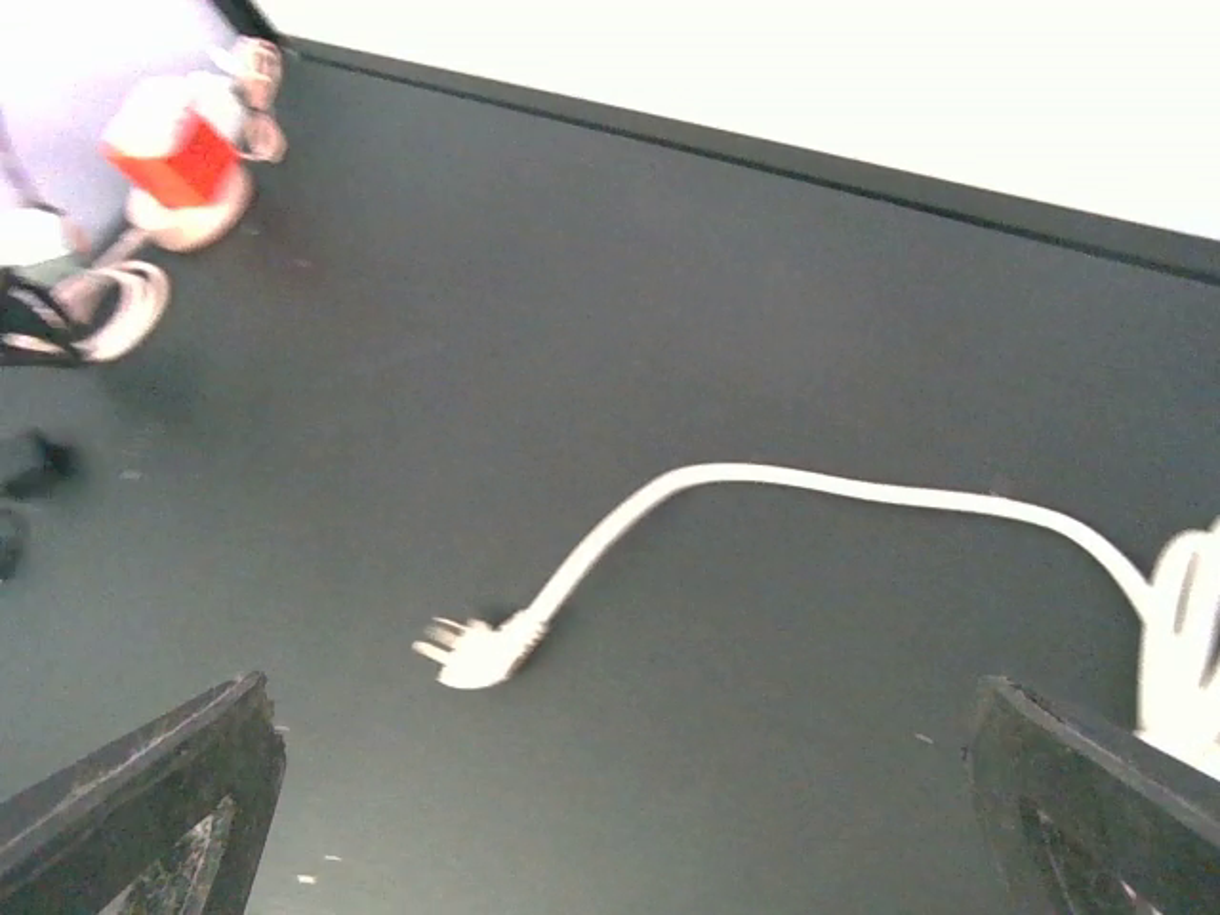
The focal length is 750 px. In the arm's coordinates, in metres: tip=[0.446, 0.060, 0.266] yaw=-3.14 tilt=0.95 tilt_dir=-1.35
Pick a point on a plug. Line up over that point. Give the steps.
Plug: pixel (477, 652)
Where the gripper would land: (797, 799)
Gap right in the picture: about -0.152 m
Gap up in the picture: about 0.070 m
Picture right, in the arm's axes = (cos(yaw), sin(yaw)) = (cos(-3.14), sin(-3.14)) = (-1.000, -0.002)
Picture up, in the arm's axes = (-sin(yaw), cos(yaw)) = (0.002, -1.000)
Move = gap right * picture right + gap up * picture up = -0.152 * (-1.000, -0.002) + 0.070 * (0.002, -1.000) = (0.152, -0.070) m
Target = tip + move = (0.446, 0.060) + (0.152, -0.070) = (0.598, -0.010) m
Length of the move = sqrt(0.152^2 + (-0.070)^2) = 0.167 m
Lined up before the move (within 0.02 m)? 0.167 >= 0.02, so no
